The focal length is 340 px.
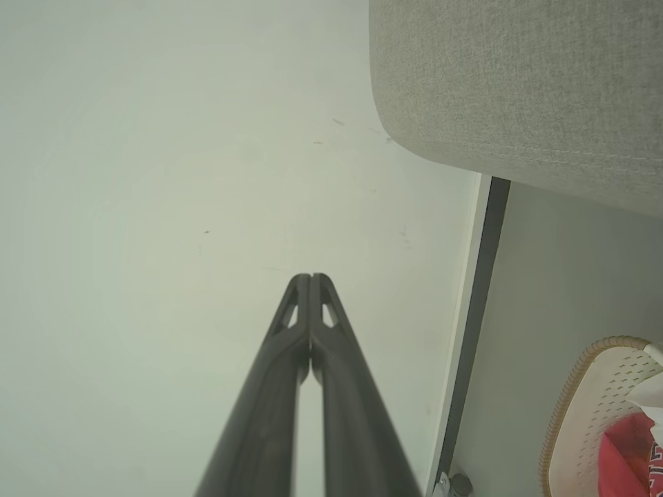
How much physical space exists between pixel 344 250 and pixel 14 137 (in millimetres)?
576

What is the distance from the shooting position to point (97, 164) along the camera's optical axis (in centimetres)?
55.0

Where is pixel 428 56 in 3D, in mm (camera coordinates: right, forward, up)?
(72, 264, 143)

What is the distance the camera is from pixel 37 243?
575 mm

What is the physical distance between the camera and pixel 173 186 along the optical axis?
1.910 feet

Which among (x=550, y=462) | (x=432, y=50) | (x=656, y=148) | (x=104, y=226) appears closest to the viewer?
(x=656, y=148)

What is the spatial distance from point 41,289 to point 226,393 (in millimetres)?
427

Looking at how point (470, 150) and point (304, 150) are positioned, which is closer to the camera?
point (470, 150)

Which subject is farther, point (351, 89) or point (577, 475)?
point (351, 89)

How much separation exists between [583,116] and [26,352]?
3.044 feet

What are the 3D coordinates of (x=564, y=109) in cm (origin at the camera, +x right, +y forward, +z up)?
(10.9, 16.3, 6.5)

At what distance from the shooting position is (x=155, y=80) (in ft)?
1.71

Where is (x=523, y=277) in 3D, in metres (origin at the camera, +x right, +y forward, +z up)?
(0.381, 0.675, -0.058)

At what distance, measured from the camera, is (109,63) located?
0.50 m

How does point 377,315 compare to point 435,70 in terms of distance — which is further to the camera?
point 377,315

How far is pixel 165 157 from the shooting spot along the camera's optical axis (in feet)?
1.85

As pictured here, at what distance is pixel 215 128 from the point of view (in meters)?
0.56

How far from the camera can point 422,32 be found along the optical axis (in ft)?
0.87

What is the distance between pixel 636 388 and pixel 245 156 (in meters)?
0.64

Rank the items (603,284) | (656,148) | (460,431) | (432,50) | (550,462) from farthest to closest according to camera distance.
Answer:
(460,431), (603,284), (550,462), (432,50), (656,148)

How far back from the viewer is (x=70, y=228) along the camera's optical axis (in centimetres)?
57.7

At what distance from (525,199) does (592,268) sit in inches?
7.30

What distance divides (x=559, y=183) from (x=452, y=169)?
454mm
